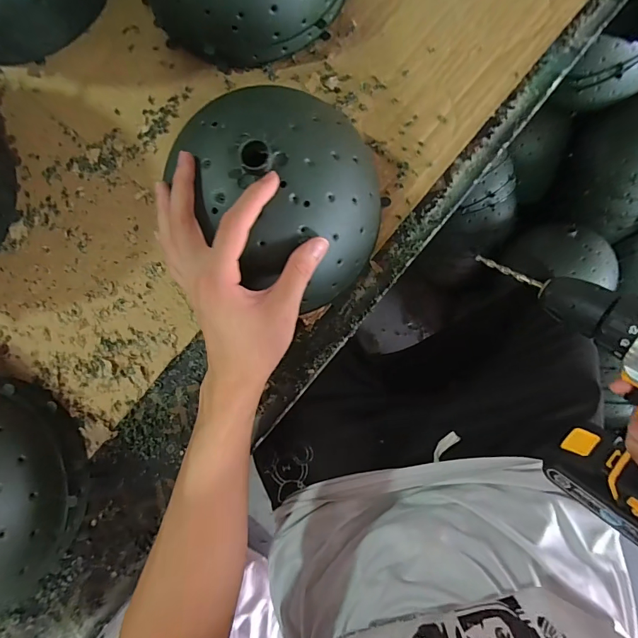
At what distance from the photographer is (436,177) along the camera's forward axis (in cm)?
38.9

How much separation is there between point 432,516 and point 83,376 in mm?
373

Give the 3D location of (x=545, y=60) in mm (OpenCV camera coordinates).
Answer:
(233, -266, 403)

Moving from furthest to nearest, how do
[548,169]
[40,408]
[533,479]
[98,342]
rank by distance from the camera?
[548,169]
[533,479]
[98,342]
[40,408]

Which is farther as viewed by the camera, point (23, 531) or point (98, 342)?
point (98, 342)

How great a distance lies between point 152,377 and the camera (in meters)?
0.378

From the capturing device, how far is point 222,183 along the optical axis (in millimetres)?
290

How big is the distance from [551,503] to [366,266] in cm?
31.4

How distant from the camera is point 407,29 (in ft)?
1.332

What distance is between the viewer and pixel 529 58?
1.313 feet

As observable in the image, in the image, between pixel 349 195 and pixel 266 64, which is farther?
pixel 266 64

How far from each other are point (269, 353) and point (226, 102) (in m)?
0.201

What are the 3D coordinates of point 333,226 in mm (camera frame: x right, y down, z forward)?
(11, -72, 308)

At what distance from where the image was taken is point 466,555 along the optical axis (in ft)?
1.210

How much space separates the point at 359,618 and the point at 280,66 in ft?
1.783

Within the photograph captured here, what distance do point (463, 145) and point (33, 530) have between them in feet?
1.665

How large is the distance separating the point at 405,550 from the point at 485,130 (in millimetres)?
423

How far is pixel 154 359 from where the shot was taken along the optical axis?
1.243ft

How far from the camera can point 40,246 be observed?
15.35 inches

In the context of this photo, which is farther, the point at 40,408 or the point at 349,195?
the point at 40,408

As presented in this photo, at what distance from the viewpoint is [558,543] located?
0.389 m

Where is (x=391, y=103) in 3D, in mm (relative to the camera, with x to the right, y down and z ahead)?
(74, -218, 396)

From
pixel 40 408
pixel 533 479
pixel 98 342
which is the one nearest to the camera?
pixel 40 408
